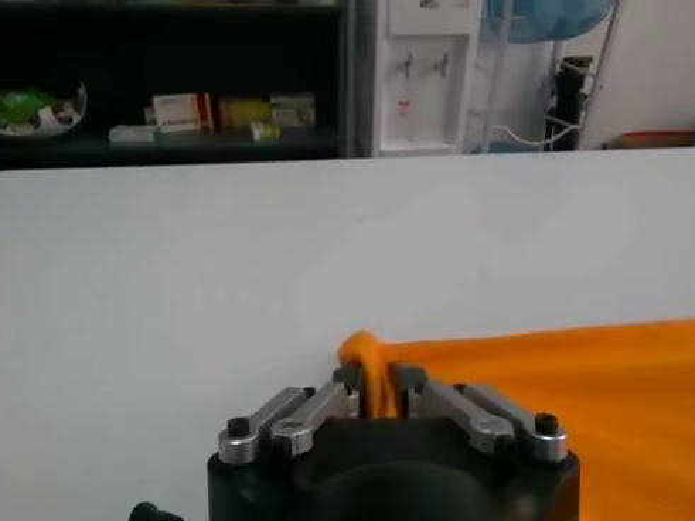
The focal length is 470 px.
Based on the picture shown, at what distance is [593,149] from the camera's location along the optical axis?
1976mm

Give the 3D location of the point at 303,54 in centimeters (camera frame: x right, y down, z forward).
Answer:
(-14.6, -68.6, 155.6)

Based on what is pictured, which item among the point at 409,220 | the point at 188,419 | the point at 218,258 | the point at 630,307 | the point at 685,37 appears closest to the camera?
the point at 188,419

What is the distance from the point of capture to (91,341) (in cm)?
24.0

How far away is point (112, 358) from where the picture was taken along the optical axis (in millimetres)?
231

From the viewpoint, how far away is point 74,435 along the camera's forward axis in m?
0.195

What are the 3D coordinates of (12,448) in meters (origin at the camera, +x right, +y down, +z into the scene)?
(-0.138, 0.077, 0.190)

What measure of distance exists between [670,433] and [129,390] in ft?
0.791

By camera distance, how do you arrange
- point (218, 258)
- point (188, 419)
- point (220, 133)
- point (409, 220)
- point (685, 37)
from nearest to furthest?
point (188, 419) → point (218, 258) → point (409, 220) → point (220, 133) → point (685, 37)

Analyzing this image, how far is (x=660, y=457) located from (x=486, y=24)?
1.591 meters

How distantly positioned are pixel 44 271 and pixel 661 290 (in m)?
0.378

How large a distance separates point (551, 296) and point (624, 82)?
1983 mm

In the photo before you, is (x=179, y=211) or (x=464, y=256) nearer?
(x=464, y=256)

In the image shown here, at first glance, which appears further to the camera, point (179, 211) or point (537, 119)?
point (537, 119)

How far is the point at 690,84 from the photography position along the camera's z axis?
73.38 inches

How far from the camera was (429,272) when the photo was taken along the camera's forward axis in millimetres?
289

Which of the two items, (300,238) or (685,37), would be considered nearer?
(300,238)

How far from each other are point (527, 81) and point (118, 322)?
186.2 cm

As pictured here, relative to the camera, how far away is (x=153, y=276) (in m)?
0.285

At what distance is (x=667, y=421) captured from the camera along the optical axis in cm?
20.1

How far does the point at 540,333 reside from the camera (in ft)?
0.793

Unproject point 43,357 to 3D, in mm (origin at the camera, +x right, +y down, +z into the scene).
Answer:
(-152, 48, 232)

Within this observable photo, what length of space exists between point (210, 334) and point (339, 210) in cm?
15.0
